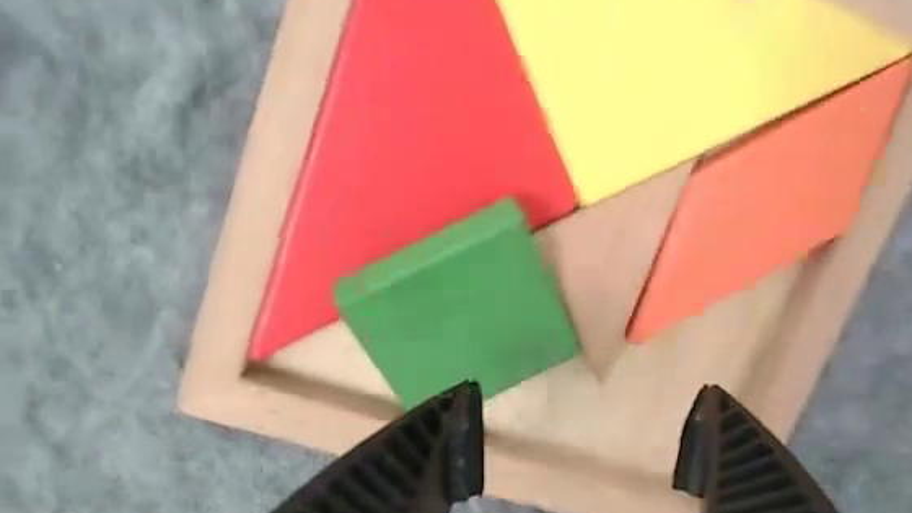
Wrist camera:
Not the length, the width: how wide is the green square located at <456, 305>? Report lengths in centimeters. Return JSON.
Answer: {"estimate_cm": 3.7}
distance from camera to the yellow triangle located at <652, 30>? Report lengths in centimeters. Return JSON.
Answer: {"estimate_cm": 13.1}
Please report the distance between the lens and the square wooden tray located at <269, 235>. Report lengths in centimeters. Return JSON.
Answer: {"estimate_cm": 13.4}
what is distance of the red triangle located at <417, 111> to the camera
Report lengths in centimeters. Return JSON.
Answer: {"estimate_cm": 12.8}
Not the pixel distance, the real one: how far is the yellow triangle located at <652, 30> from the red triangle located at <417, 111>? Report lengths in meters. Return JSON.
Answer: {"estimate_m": 0.044}
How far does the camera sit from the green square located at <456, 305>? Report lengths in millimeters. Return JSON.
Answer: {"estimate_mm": 133}
